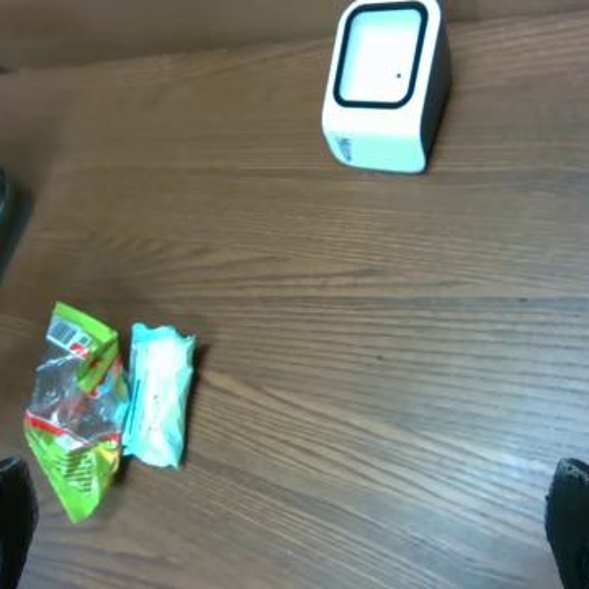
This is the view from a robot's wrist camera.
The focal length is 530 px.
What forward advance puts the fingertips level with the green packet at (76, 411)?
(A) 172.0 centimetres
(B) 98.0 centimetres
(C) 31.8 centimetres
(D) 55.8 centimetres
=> C
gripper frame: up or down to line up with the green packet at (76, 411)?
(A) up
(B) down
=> B
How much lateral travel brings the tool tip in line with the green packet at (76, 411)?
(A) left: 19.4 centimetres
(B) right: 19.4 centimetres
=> A
